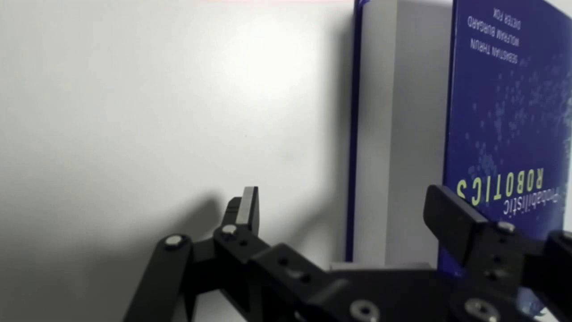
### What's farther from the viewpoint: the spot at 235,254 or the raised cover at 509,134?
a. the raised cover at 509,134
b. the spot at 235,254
a

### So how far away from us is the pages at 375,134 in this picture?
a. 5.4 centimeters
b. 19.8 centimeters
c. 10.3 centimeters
b

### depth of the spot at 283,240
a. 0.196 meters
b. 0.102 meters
a

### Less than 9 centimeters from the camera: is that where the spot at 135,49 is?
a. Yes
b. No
b

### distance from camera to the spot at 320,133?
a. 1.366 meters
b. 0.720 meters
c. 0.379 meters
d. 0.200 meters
d

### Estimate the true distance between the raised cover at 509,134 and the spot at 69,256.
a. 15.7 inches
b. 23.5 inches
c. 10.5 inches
c

